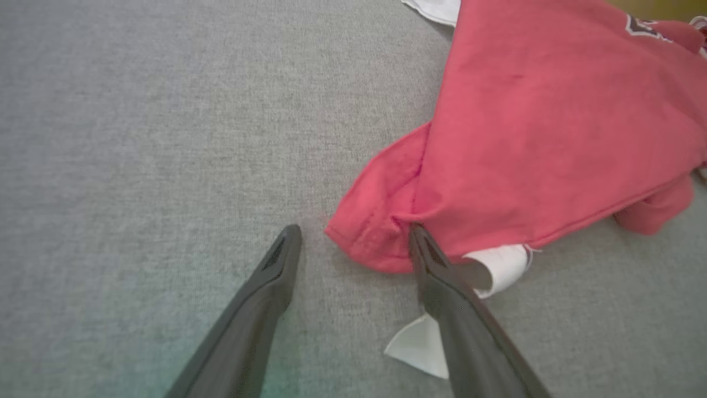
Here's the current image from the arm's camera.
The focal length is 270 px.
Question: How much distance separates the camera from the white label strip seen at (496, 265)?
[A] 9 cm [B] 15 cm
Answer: [A]

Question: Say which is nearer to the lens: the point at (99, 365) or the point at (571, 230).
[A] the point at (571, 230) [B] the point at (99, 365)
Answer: [B]

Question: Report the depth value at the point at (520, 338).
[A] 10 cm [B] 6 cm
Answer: [A]

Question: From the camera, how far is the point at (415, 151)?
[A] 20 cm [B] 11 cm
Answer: [B]

